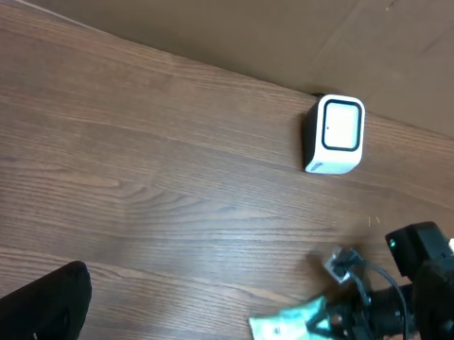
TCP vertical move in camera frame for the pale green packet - down
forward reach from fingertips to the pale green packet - 248 mm
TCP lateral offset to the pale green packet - right by 53 mm
